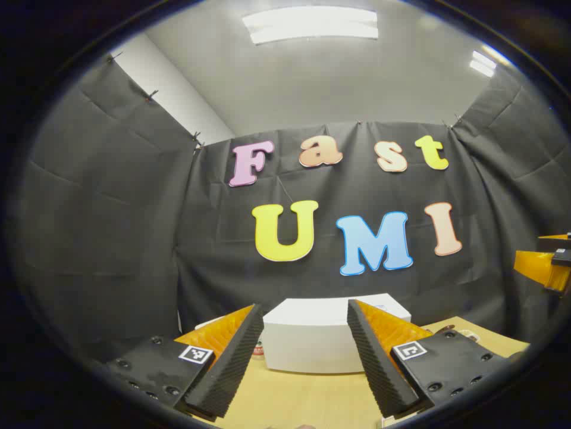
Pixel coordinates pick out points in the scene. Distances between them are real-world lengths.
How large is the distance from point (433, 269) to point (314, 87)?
2438mm

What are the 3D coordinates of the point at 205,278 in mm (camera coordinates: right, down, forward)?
(-451, 397, 936)

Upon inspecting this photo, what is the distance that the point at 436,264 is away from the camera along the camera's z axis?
0.680 m

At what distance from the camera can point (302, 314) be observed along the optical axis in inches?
20.68

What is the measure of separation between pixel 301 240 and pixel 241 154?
80.3 centimetres

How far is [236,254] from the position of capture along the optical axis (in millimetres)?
948

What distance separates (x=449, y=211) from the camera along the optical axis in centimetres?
75.5

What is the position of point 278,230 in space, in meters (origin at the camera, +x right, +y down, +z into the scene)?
(-0.038, 0.091, 0.962)

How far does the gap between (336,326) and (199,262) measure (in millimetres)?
836

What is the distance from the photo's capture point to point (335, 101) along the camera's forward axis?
202.4 centimetres

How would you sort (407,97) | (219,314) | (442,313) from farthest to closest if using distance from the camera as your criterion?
1. (407,97)
2. (219,314)
3. (442,313)

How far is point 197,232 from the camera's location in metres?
1.043

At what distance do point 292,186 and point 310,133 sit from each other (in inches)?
18.89

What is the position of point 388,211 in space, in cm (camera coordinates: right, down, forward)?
(52.0, -2.1, 86.1)

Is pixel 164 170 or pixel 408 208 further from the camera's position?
pixel 164 170

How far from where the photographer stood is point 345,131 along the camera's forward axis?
1.118m

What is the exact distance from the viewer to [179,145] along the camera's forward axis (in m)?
1.182

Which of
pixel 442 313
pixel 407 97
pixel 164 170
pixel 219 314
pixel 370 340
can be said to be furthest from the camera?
pixel 407 97

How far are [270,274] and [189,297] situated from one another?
55.1 centimetres

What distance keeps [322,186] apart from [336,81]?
1818 millimetres

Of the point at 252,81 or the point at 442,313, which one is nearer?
the point at 442,313

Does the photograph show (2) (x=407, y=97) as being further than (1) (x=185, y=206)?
Yes

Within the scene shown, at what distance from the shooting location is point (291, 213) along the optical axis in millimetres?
985
